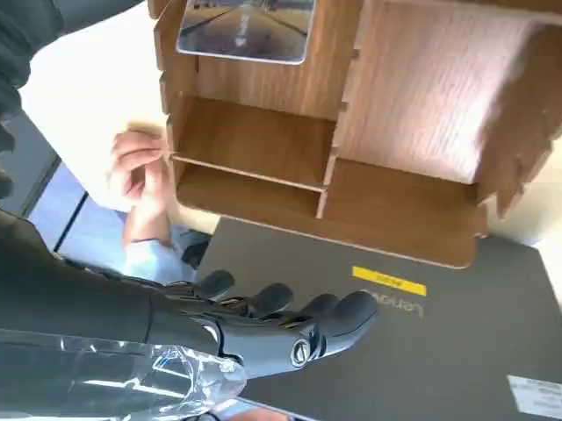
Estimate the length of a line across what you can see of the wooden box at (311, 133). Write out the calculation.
Real size ≈ 21.0 cm
Edges: (168, 133), (561, 133)
Size in the image = 561 - 168 = 393 px
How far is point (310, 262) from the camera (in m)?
0.379
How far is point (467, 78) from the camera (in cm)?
21.2
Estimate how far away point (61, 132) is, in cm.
49.9
